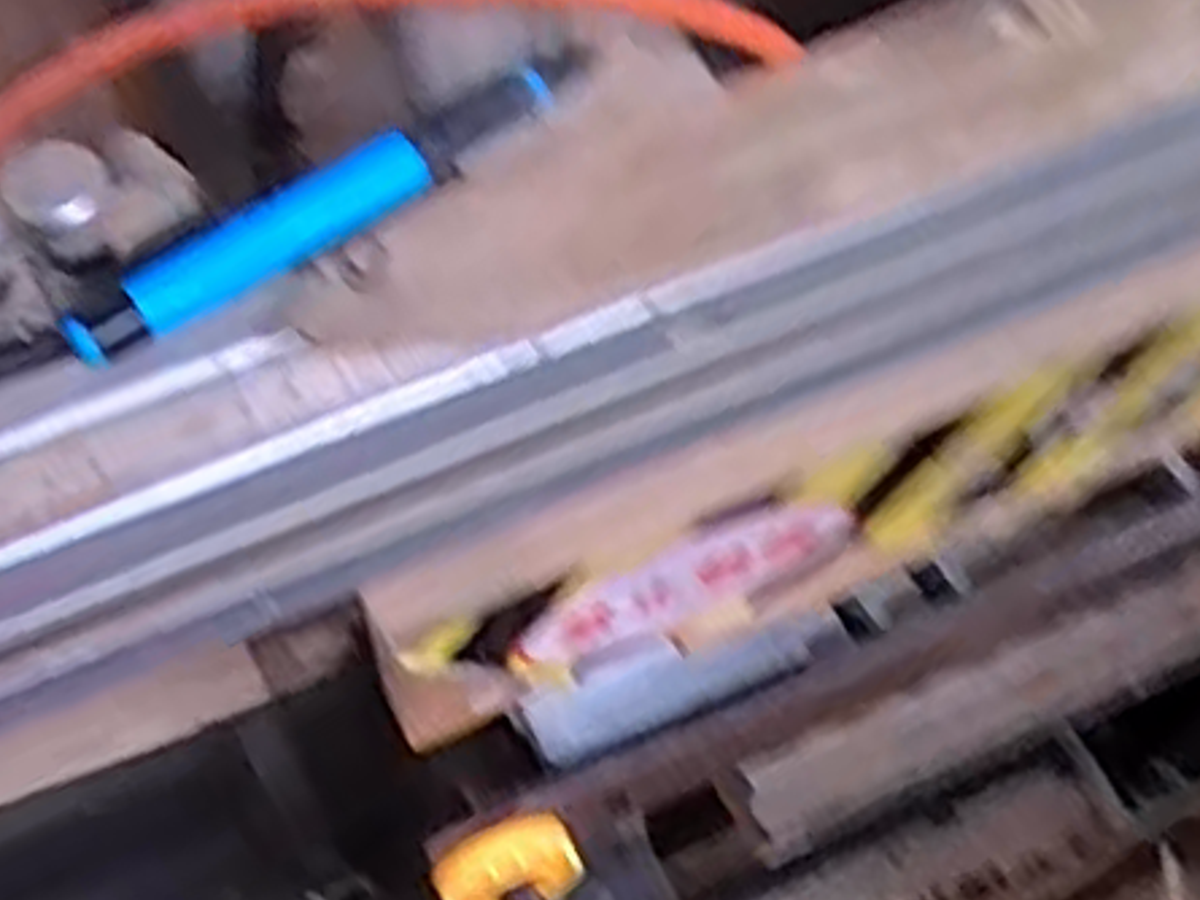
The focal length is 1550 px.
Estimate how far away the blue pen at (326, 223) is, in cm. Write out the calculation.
Opposite edges: (67, 347), (584, 69)
Physical size across the view ≈ 12.0 cm
Apparent size = √((584 − 67)² + (347 − 69)²) = 587 px
Distance from the camera = focal length × physical size ÷ apparent size = 1550 × 12.0 ÷ 587 = 31.7 cm
